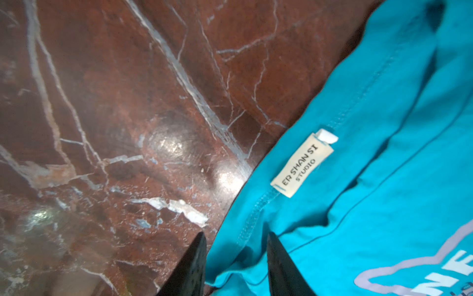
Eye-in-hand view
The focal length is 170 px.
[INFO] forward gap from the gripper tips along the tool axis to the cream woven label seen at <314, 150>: 1 in
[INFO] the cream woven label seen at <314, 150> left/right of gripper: Right
